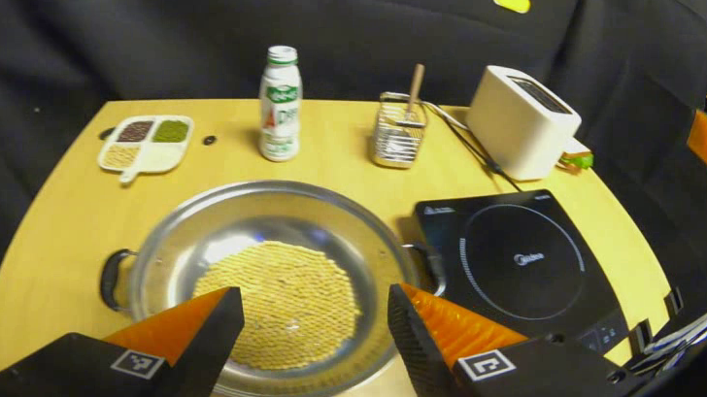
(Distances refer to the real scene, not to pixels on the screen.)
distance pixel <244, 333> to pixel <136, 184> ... 31.0 cm
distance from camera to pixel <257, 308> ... 32.1 cm
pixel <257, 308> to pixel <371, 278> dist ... 13.4 cm
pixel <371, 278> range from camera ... 34.9 cm
